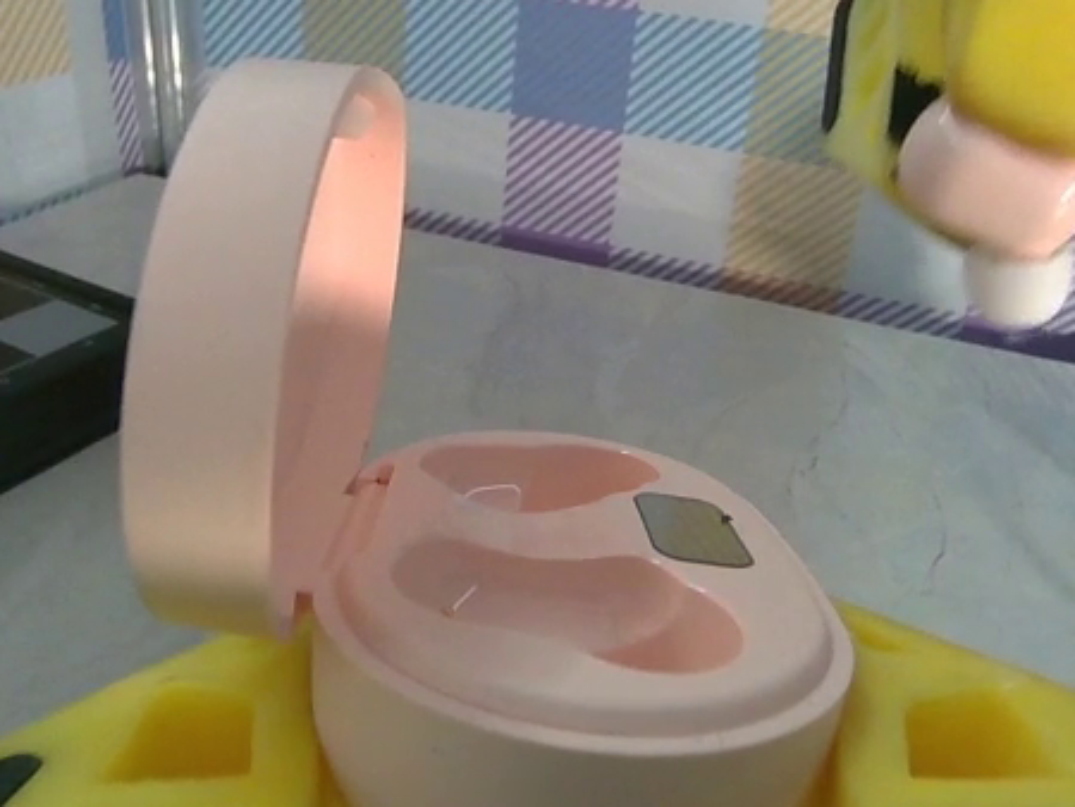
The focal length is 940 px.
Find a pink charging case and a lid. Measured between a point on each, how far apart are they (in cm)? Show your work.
Pink charging case: at (586, 669), depth ≈ 5.6 cm
Lid: at (256, 354), depth ≈ 5.2 cm
Gap across the image ≈ 2.6 cm
Depth gap = 5.6 − 5.2 = 0.4 cm
Total distance = √(gap across the image² + depth gap²) = √(2.6² + 0.4²) = 2.6 cm
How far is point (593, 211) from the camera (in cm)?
72.0
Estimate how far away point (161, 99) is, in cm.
75.9
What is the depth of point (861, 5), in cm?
15.3
